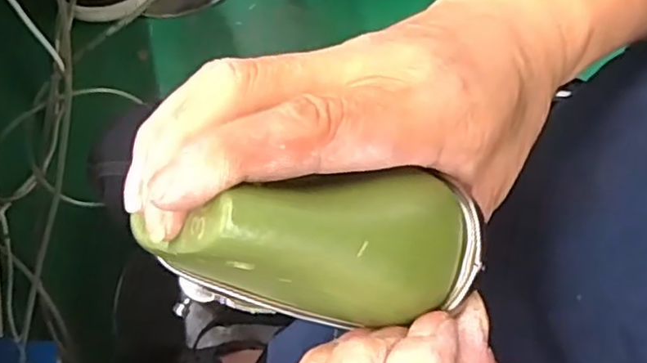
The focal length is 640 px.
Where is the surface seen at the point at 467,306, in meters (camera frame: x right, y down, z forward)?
(0.043, 0.038, 0.198)

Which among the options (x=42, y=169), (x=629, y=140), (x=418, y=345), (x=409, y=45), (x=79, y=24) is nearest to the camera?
(x=418, y=345)

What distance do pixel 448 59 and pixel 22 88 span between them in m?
0.943

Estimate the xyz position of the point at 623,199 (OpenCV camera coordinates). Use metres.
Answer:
(0.107, 0.007, 0.239)

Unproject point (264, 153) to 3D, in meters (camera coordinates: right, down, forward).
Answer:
(-0.016, -0.007, 0.170)

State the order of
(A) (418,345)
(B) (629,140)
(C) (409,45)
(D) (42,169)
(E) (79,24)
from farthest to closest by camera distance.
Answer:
(E) (79,24)
(D) (42,169)
(B) (629,140)
(C) (409,45)
(A) (418,345)

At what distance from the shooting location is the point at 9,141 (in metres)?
0.922

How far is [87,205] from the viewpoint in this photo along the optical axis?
3.176 ft

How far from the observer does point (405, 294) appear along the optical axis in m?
0.188

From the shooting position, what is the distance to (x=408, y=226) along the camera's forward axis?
0.615ft

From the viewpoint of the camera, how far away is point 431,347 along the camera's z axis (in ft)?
0.576

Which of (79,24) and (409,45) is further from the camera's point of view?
(79,24)

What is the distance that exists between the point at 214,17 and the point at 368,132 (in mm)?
1002

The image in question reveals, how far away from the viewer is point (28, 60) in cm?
96.9

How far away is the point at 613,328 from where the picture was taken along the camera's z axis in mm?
213

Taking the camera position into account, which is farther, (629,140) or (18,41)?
(18,41)

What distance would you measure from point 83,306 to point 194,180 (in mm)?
875

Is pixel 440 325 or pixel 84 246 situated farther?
pixel 84 246

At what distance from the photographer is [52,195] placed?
949 millimetres

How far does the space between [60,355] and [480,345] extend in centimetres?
89.0

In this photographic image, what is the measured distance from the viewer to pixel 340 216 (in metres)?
0.180

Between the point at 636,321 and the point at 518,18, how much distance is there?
0.111 metres

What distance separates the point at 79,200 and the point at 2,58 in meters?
0.245
